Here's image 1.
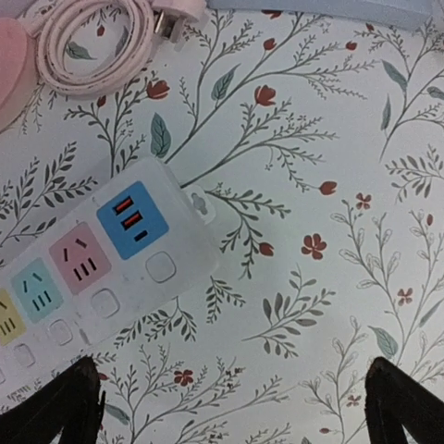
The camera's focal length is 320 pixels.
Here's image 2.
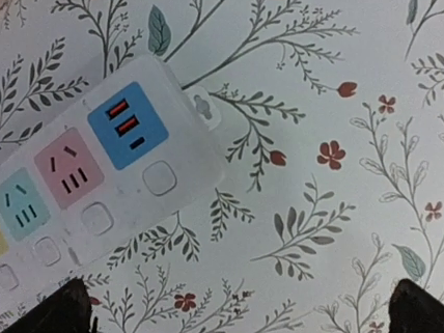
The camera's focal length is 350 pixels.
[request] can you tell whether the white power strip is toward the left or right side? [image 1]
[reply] left
